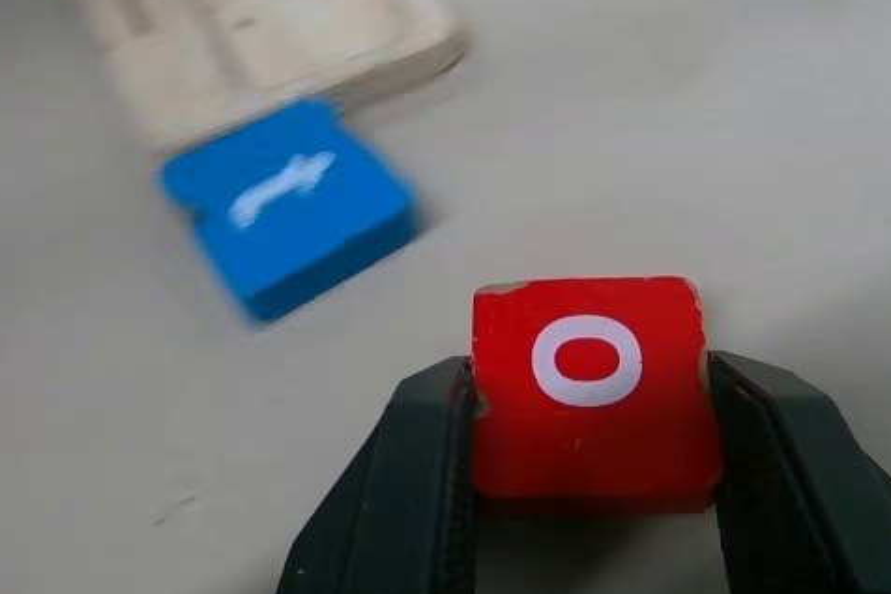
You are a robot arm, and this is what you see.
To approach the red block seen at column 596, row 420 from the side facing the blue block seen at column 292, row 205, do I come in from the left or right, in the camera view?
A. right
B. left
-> B. left
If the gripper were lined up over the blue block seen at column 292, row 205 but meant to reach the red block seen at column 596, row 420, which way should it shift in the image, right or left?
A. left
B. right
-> B. right
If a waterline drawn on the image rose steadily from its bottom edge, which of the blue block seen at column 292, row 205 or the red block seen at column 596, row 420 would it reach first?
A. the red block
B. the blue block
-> A. the red block
